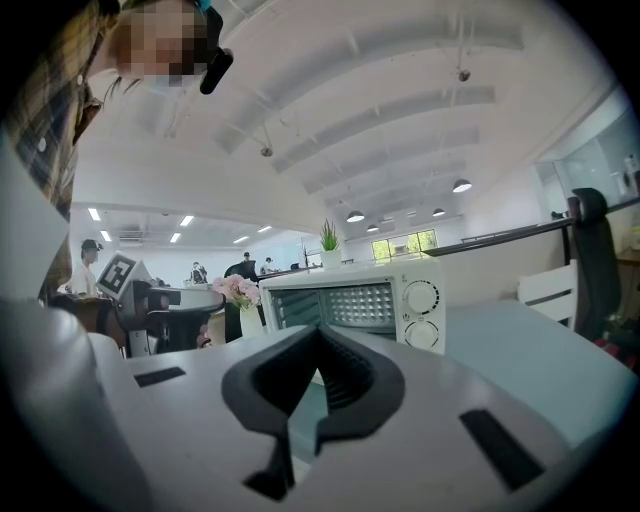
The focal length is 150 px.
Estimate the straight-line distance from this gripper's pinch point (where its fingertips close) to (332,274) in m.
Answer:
0.177

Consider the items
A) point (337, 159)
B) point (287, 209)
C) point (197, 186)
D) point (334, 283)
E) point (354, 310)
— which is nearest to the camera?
point (334, 283)

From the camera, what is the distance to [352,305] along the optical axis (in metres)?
0.524

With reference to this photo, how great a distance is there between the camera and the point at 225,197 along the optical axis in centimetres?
256.0

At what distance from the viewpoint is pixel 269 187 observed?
3463mm

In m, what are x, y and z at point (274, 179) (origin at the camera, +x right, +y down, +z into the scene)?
(-1.213, -1.920, 3.577)

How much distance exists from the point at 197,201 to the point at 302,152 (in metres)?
2.351

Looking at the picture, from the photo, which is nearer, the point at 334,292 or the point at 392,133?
the point at 334,292

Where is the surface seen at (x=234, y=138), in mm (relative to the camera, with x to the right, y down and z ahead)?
(-1605, -2131, 2161)

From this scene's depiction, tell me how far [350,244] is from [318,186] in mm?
2596

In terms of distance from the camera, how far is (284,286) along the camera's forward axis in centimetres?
35.2

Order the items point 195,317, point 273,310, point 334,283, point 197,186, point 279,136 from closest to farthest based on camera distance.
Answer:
1. point 195,317
2. point 334,283
3. point 273,310
4. point 197,186
5. point 279,136

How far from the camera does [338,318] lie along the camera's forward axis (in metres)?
0.548

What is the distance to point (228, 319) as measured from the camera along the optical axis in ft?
3.206

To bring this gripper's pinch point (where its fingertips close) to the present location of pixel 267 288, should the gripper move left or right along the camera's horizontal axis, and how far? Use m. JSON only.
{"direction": "left", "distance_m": 0.141}

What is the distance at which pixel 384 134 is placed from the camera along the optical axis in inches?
101.23

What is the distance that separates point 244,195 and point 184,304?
342.2cm

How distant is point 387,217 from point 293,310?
19.011 feet

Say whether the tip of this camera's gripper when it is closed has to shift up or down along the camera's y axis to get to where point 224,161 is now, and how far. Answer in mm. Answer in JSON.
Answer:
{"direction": "up", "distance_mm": 1904}

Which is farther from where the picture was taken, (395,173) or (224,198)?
(395,173)

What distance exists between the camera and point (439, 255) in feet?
1.832

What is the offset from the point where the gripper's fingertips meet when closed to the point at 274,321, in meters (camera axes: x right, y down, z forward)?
(-0.125, 0.136, 0.288)

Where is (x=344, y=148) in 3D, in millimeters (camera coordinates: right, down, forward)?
(514, -2381, 2995)

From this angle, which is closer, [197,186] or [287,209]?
[197,186]

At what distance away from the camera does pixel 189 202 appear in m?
1.971

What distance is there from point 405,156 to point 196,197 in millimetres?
4560

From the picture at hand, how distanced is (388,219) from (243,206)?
486.8 cm
